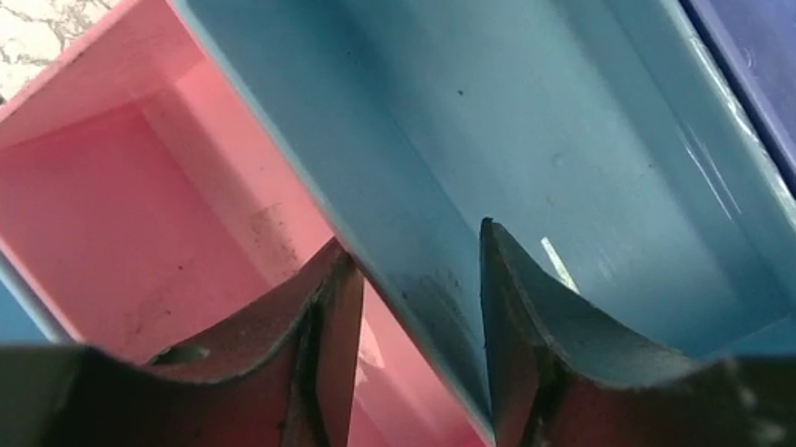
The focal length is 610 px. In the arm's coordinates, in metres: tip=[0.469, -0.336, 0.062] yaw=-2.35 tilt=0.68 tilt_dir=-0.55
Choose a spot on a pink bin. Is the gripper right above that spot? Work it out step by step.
Pink bin: pixel (125, 181)
Where the gripper would land: (420, 237)
Offset right in the picture ~ -0.093 m
Offset up in the picture ~ 0.006 m
Picture right, in the arm's axes = (cos(yaw), sin(yaw)) = (cos(-2.35), sin(-2.35)) = (-0.703, -0.711)
Picture up, in the arm's axes = (-sin(yaw), cos(yaw)) = (0.711, -0.703)
Move = offset right * picture right + offset up * picture up = -0.093 * (-0.703, -0.711) + 0.006 * (0.711, -0.703) = (0.070, 0.062) m
New position = tip + move = (0.469, -0.336) + (0.070, 0.062) = (0.539, -0.274) m
Length of the move = sqrt(0.070**2 + 0.062**2) = 0.094 m
Lined up (within 0.02 m)? 0.094 >= 0.02, so no
